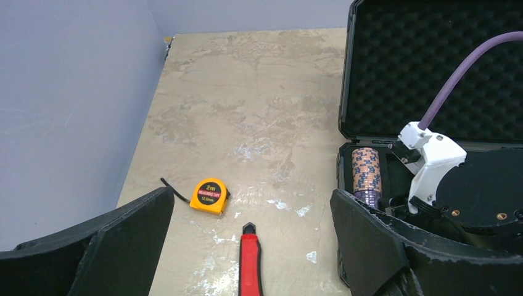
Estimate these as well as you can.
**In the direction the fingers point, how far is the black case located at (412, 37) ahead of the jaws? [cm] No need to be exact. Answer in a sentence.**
The black case lies ahead of the gripper tips, along the gripper axis, by 30 centimetres.

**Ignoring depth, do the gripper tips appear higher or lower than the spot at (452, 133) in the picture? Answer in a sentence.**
In the picture, the gripper tips appear lower than the spot at (452, 133).

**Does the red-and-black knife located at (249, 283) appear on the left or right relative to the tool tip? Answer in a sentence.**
Relative to my fingers, the red-and-black knife is on my left.

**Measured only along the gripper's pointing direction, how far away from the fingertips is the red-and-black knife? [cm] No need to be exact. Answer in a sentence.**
In the pointing direction, the distance still to close between the jaws and the red-and-black knife is 3 centimetres.

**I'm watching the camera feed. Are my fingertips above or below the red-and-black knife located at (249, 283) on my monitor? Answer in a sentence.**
The fingertips appear above the red-and-black knife located at (249, 283) in the photo.

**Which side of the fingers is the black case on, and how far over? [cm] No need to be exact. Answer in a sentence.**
Seen from the wrist camera, the black case is offset from the fingertips by 22 centimetres right.

